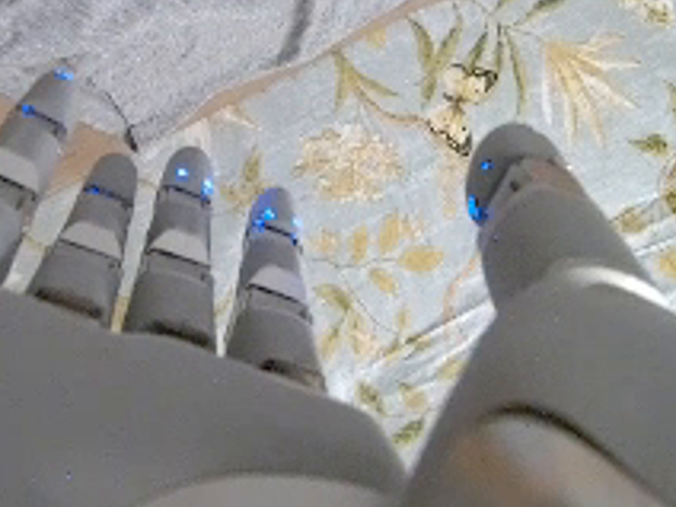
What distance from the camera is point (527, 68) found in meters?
0.686

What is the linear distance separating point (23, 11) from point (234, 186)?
38.6 centimetres

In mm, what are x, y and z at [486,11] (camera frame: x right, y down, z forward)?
(137, -216, 683)

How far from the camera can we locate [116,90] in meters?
0.399

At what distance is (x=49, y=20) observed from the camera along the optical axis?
23.9cm

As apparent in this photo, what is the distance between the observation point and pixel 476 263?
657mm

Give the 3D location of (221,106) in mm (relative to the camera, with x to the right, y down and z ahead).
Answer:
(-106, -121, 610)

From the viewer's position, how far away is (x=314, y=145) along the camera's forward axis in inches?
24.93

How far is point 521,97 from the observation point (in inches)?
26.84

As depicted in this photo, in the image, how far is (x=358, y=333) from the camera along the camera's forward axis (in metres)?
0.629

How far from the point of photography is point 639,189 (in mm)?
700

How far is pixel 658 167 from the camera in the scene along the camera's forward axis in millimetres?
707

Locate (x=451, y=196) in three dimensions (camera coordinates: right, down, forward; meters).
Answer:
(0.097, -0.051, 0.658)
